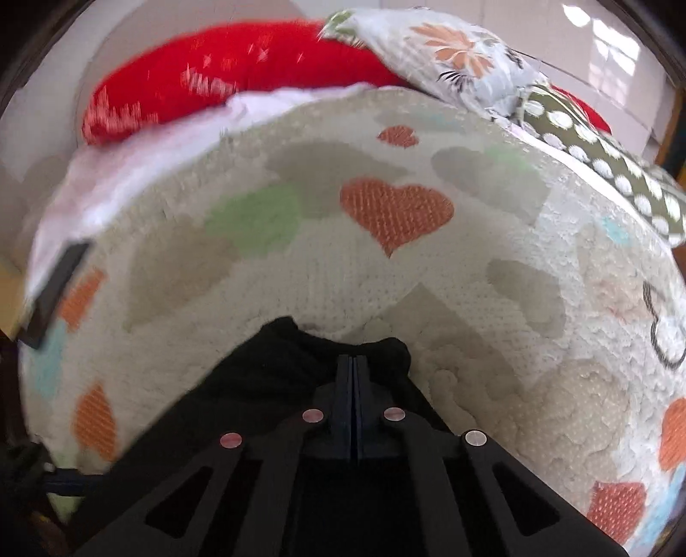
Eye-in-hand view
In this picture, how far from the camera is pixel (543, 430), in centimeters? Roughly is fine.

Depth: 10 centimeters.

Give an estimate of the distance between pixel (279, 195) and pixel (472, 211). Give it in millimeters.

I'd say 164 millimeters.

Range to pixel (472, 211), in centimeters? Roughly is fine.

Close to 19 centimeters.

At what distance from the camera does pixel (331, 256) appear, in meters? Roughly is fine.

It's roughly 0.17 meters from the lens.

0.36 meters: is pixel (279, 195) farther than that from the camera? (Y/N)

N

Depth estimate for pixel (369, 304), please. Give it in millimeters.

Around 149 millimeters.

